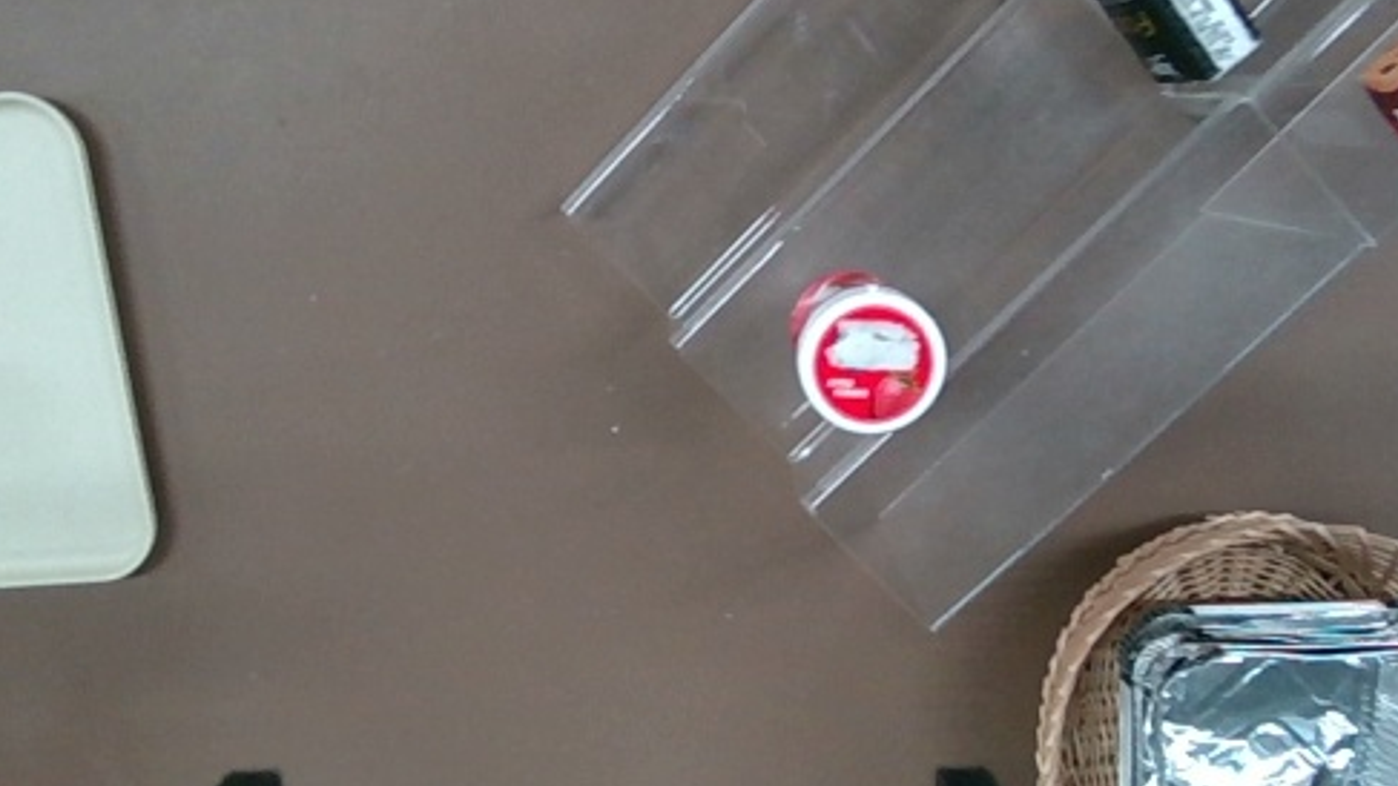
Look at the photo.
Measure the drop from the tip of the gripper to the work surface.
about 44.1 cm
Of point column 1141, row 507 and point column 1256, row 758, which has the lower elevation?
point column 1141, row 507
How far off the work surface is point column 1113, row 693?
about 6.7 cm
